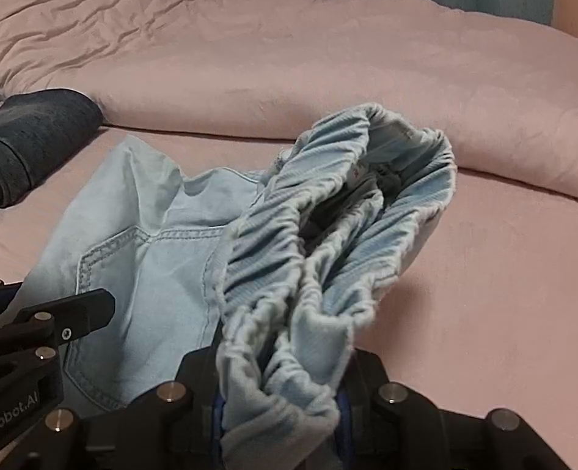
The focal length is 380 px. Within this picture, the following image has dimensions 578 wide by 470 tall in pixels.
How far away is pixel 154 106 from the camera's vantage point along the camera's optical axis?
409 mm

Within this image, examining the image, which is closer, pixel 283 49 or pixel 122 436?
pixel 122 436

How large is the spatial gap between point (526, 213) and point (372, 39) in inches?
14.21

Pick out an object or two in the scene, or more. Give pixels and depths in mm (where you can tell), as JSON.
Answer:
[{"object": "pants", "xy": [148, 266]}, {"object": "bunched waistband", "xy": [332, 218], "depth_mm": 120}]

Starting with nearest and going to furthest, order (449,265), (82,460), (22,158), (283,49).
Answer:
1. (82,460)
2. (449,265)
3. (22,158)
4. (283,49)

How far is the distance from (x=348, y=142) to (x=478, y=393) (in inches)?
5.97

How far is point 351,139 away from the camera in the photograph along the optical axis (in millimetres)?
117

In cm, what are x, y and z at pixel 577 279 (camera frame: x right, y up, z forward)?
(21.8, -3.4, 22.2)

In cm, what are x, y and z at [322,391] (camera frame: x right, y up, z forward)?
(0.8, -3.6, 8.2)

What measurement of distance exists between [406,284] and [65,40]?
0.756 m

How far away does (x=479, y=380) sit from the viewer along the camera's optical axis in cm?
17.6

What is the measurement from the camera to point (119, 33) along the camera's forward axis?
2.130 feet

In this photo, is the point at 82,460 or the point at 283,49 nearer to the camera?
the point at 82,460

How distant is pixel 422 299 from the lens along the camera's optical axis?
223mm

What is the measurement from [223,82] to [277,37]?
0.757 ft

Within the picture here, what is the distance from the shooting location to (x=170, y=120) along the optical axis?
1.342 feet

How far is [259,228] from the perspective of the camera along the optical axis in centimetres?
10.8

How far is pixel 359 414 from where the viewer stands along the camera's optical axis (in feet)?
0.251
